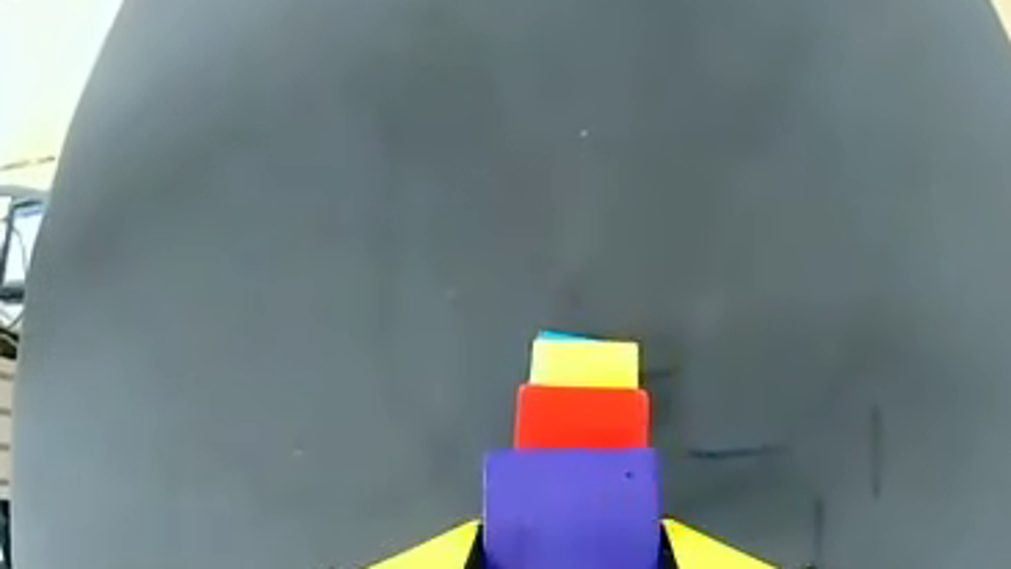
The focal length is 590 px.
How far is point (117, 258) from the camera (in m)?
0.25
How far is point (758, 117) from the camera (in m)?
0.29
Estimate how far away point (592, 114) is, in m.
0.28
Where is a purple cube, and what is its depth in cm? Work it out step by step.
Pixel: (570, 515)
Opposite edges: (484, 531), (658, 531)
Span in pixels = 658 - 484 = 174 px
True span: about 3.0 cm
Distance from the camera = focal length * true span / span in pixels = 590 * 3.0 / 174 = 10.2 cm
